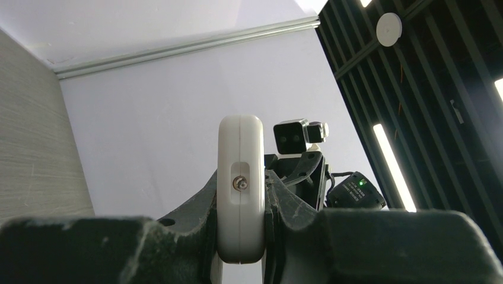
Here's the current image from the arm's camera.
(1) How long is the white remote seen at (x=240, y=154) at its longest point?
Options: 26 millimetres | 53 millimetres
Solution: 53 millimetres
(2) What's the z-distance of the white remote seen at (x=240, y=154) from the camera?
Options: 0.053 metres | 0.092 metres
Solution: 0.092 metres
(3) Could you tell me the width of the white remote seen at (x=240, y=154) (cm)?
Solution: 1.7 centimetres
